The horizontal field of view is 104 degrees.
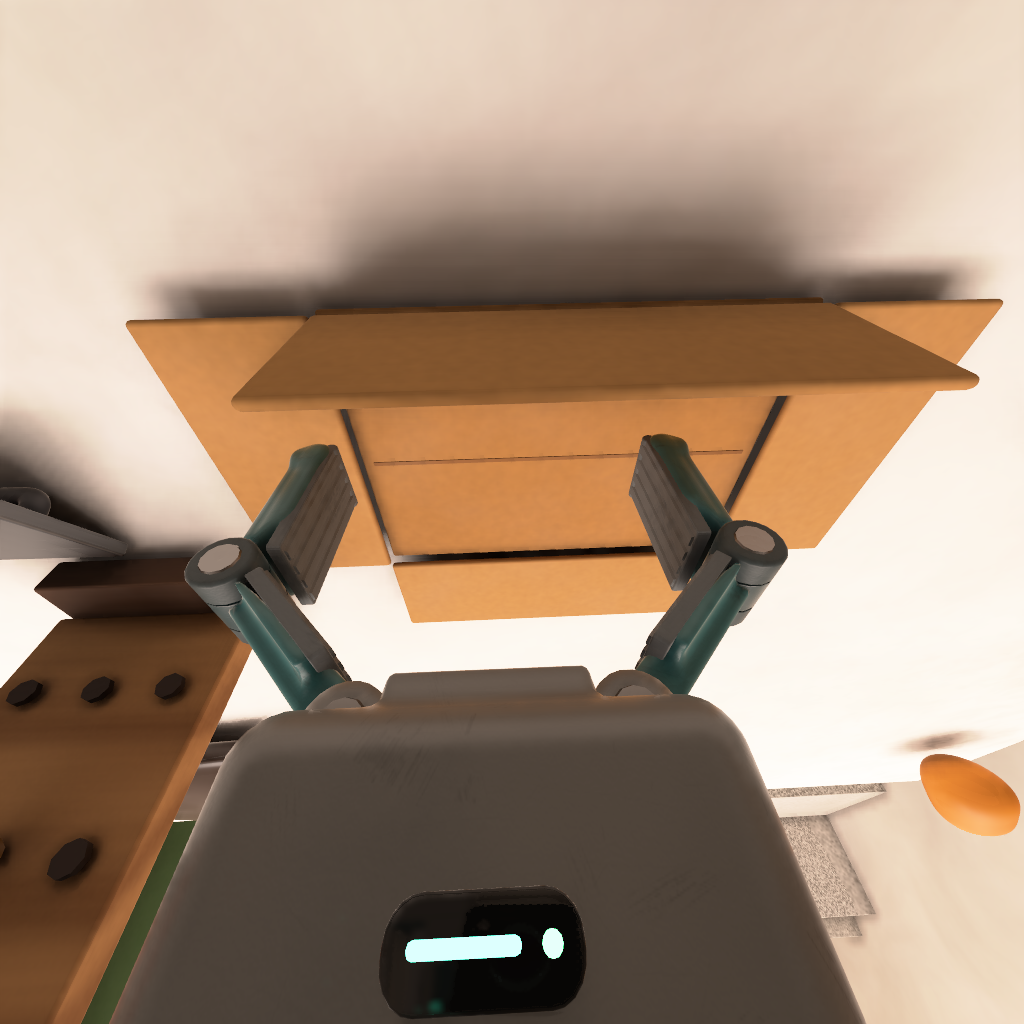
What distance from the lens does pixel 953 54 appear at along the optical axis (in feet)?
0.36

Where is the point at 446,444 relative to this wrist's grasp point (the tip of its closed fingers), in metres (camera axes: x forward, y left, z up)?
(0.041, 0.022, 0.015)

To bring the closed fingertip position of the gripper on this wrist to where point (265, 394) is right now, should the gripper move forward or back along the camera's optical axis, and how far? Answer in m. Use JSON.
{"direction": "back", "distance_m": 0.043}

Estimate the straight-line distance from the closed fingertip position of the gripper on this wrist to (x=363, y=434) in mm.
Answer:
70

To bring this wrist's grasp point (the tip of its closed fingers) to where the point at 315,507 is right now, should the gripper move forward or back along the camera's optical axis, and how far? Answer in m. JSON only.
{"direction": "back", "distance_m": 0.025}

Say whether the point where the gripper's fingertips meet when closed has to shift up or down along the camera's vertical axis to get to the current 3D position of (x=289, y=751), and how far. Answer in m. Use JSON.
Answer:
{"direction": "down", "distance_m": 0.045}

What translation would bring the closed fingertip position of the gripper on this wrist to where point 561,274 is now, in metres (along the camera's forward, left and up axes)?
(0.007, -0.024, 0.070)

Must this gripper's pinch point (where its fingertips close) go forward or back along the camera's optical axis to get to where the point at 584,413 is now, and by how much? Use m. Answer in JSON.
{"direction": "forward", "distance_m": 0.033}

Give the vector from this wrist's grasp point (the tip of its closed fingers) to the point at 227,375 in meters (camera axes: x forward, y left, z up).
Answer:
(0.008, 0.096, 0.034)

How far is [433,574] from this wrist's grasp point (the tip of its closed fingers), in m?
0.11

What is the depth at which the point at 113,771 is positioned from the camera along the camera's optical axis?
174mm

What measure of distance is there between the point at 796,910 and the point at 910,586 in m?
0.36

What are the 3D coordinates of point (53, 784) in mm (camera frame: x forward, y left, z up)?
(171, 196, -117)

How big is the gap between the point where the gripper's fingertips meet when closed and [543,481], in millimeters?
62

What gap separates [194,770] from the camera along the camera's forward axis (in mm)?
186

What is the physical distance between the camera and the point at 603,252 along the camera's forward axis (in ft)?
0.45

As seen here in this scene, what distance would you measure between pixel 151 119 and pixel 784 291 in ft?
0.68

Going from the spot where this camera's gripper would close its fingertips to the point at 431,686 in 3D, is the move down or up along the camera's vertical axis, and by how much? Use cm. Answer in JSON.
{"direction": "down", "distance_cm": 4.1}

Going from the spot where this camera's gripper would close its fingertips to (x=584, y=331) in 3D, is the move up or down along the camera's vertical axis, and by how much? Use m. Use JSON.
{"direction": "up", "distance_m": 0.040}

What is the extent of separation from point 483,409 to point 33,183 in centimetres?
15.0
